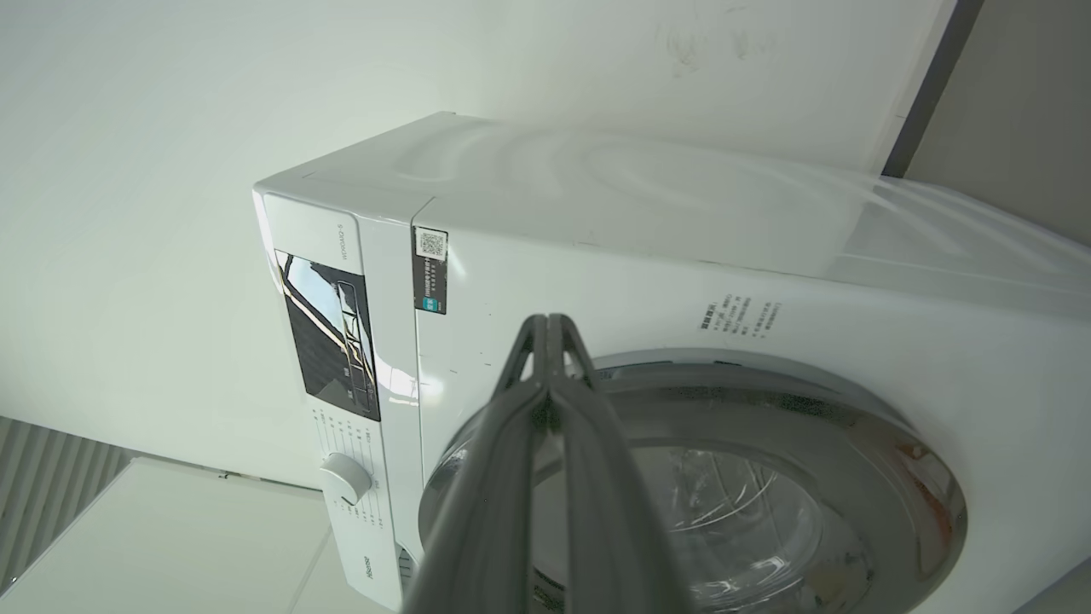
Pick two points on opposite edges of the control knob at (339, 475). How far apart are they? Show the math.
Actual size ≈ 5.6 cm
Edges: (323, 461), (362, 495)
Size in pixels = √((362 - 323)² + (495 - 461)²) = 52 px
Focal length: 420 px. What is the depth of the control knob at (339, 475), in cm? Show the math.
Distance from the camera = focal length × actual size / size in pixels = 420 × 5.6 / 52 = 45.2 cm
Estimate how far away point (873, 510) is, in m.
0.334
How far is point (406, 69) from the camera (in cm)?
79.5
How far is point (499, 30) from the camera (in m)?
0.744
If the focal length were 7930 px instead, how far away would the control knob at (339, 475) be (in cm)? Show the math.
Distance from the camera = focal length × actual size / size in pixels = 7930 × 5.6 / 52 = 854.0 cm
